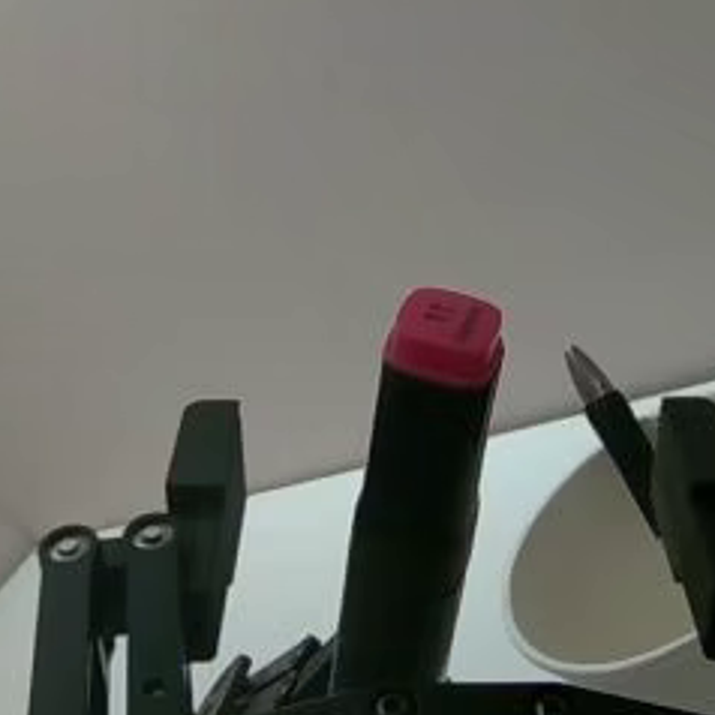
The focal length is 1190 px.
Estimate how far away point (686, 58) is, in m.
0.460
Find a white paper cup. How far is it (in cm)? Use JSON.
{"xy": [593, 602], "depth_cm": 30.7}
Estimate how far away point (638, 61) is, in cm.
47.1
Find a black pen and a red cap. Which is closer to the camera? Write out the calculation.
Black pen: at (605, 413), depth ≈ 31.8 cm
Red cap: at (446, 337), depth ≈ 14.5 cm
Depths: 14.5 < 31.8
Answer: red cap
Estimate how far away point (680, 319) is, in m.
0.538
